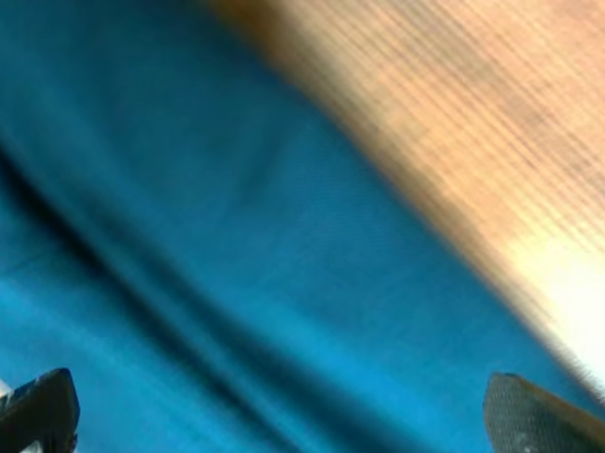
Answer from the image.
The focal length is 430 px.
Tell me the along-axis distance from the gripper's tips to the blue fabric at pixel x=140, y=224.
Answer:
6 cm
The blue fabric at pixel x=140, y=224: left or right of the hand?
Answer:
left
